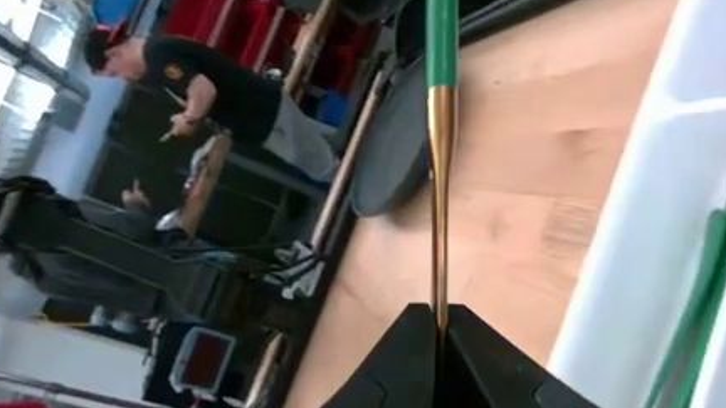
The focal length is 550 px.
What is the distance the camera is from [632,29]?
34.1cm

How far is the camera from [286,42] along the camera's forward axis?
3482mm

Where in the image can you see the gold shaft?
(436, 212)

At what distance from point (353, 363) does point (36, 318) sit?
4524 millimetres

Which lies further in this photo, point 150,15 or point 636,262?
point 150,15

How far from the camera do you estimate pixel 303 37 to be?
300.5cm

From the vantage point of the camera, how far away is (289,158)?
254.6cm

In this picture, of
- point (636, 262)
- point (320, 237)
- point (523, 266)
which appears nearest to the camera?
point (636, 262)

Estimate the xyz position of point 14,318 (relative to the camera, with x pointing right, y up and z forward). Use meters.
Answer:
(-2.670, -0.880, 4.194)

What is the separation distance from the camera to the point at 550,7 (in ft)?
1.460

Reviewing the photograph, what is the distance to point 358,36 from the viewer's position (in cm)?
343.2

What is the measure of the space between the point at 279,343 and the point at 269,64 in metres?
2.981

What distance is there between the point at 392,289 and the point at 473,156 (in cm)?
14.9

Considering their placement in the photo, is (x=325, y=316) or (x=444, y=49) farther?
(x=325, y=316)

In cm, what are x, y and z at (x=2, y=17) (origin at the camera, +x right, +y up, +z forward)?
(-228.0, 117.6, 355.6)

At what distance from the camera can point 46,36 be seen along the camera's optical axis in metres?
3.669

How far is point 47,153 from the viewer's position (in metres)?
3.774
